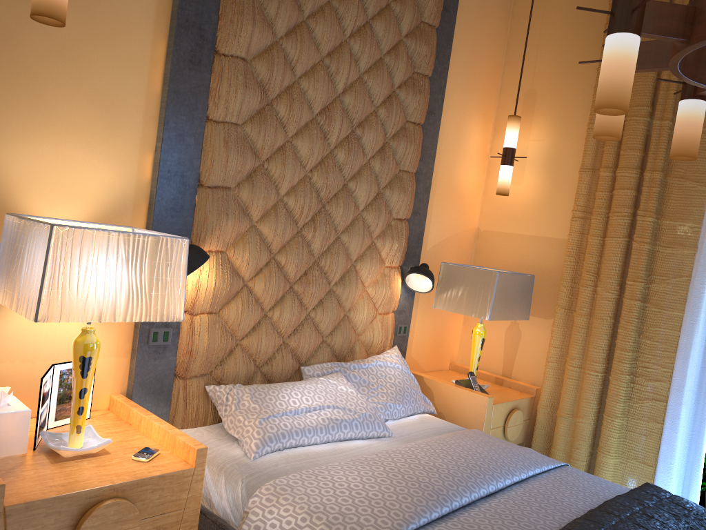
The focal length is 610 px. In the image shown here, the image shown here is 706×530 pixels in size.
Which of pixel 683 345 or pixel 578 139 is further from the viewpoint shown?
pixel 578 139

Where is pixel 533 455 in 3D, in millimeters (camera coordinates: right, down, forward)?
(885, 872, 2999)

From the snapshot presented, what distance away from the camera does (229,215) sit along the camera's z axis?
2.81 m

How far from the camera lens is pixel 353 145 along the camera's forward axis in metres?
3.33

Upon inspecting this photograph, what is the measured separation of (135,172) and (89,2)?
0.66 meters

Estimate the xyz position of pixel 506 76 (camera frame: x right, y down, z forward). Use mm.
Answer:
(1105, -1451, 4403)

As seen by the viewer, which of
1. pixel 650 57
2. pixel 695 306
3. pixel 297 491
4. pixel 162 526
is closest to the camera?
pixel 650 57

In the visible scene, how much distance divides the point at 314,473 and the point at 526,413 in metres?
2.03

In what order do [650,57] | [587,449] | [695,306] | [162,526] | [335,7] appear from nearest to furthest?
[650,57] → [162,526] → [335,7] → [695,306] → [587,449]

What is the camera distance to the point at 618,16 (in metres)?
1.61

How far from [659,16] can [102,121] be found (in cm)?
199

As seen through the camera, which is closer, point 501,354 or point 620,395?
point 620,395

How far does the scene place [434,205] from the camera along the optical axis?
4092 millimetres

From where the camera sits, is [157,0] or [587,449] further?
[587,449]

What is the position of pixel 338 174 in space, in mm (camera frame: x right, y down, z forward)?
(-76, -556, 3282)

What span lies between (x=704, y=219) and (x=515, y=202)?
4.12 feet

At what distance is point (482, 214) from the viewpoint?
4.49 metres

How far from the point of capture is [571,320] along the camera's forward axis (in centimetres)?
385

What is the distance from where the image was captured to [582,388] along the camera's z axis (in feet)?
12.1

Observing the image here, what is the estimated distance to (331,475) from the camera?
2.40 metres

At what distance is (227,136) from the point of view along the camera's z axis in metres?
2.75

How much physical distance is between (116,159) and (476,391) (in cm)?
240

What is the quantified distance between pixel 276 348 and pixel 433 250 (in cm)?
146
